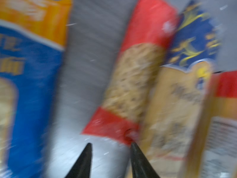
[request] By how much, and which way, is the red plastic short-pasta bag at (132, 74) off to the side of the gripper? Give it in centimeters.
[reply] Maybe 2.2 cm to the right.
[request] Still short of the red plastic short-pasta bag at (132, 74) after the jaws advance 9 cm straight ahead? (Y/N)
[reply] N.
